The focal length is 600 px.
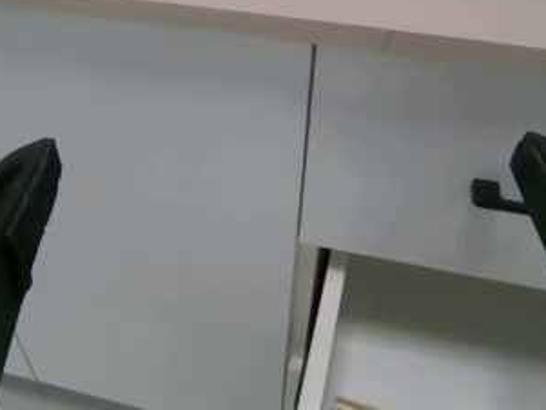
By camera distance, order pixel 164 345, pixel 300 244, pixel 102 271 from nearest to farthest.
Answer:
1. pixel 300 244
2. pixel 102 271
3. pixel 164 345

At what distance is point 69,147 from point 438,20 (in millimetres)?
348

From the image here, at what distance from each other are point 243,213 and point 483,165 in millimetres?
217

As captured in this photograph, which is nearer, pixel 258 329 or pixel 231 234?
pixel 231 234

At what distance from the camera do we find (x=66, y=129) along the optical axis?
540 millimetres

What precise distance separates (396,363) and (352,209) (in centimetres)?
24.5

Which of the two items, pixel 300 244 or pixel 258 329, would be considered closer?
pixel 300 244

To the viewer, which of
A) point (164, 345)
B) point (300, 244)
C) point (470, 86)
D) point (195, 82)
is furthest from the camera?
point (164, 345)

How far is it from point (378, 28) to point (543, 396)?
1.568 ft

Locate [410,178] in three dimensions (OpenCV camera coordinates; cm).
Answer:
(11.3, -2.2, 49.3)

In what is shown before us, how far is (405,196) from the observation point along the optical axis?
1.662 ft

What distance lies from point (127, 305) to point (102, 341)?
0.347ft

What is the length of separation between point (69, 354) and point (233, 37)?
57.6 cm

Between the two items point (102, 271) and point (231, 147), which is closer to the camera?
point (231, 147)

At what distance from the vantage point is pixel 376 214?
0.528 metres

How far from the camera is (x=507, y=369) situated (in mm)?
683

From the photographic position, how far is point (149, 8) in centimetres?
42.0

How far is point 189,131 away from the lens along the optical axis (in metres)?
0.508

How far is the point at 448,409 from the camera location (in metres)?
0.649

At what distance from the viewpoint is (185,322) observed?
27.69 inches

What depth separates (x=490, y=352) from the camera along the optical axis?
0.696 metres

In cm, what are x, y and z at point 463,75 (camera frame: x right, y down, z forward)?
(13.4, -9.2, 42.1)

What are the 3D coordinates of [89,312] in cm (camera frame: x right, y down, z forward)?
(-23.3, 13.7, 74.0)
